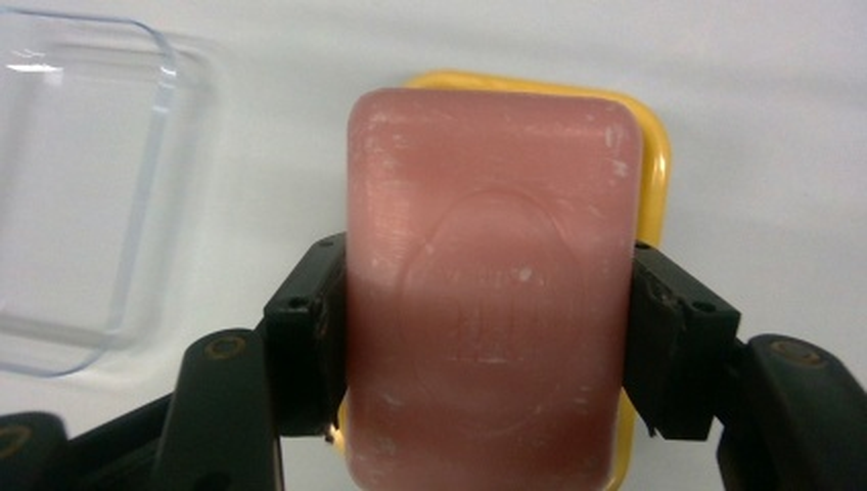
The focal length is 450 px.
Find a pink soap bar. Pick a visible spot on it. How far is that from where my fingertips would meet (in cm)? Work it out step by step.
Where the fingertips would meet: at (467, 271), depth ≈ 11.2 cm
Pink soap bar: at (495, 176), depth ≈ 6.5 cm
Forward = object depth - fingertip depth = 6.5 - 11.2 = -4.7 cm
Right of the fingertips ≈ 0.0 cm
Down from the fingertips ≈ -1.7 cm
Total distance = √(forward² + right² + down²) = √((-4.7)² + 0.0² + (-1.7)²) = 5.0 cm
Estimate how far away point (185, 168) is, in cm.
18.9
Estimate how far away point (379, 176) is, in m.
0.07
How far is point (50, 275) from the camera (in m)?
0.19
